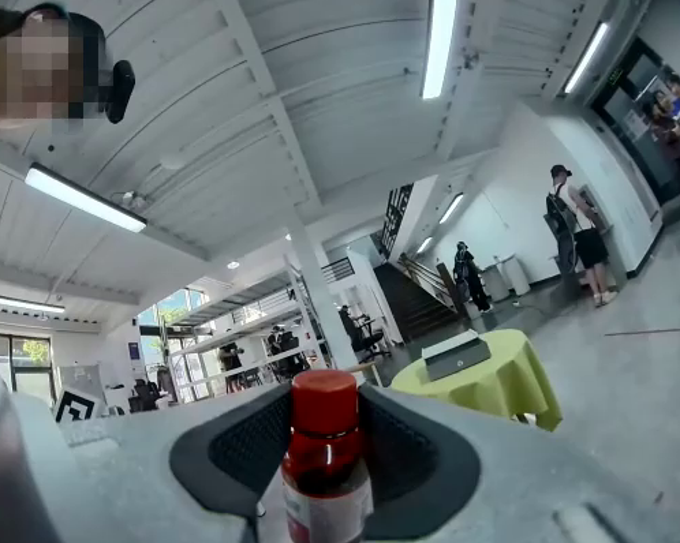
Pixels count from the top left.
Distance between the spot at (314, 299) and the spot at (500, 283) please
A: 18.8 feet
B: 12.8 feet
=> B
Distance between the spot at (138, 300) and the spot at (235, 205) please
A: 51.6 feet
B: 16.5 feet
C: 9.3 feet
D: 29.2 feet
=> C
Distance between the spot at (328, 332) and the spot at (294, 363) please
A: 6.5 feet
B: 3.4 feet
C: 12.5 feet
D: 1.8 feet
=> A
How much extra depth does the spot at (138, 300) have over the spot at (328, 332)?
A: 1.7 feet
B: 3.7 feet
C: 7.9 feet
D: 17.0 feet
=> A
The spot at (314, 299) closer than the spot at (294, 363)?
A: No
B: Yes
=> B
